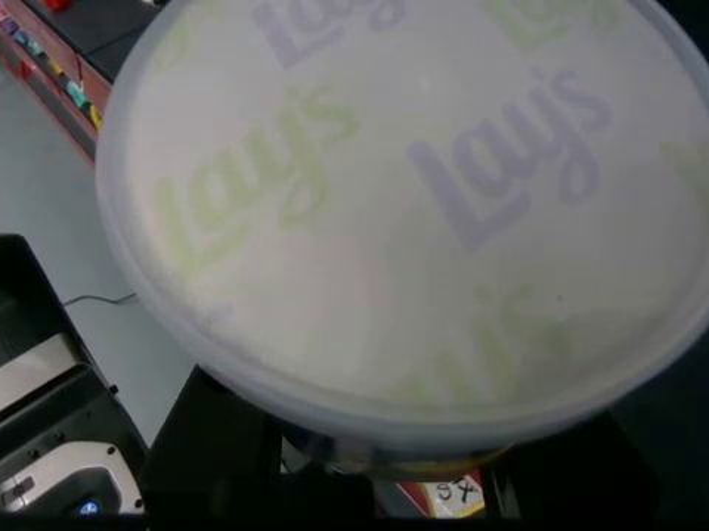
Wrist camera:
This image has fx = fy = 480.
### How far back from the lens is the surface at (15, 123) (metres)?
2.050 metres

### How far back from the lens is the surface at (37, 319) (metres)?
0.523 metres

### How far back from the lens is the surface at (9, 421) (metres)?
0.451 metres

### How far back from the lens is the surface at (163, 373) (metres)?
1.361 metres

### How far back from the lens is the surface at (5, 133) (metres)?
2.025 metres

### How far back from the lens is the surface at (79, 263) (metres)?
1.583 metres

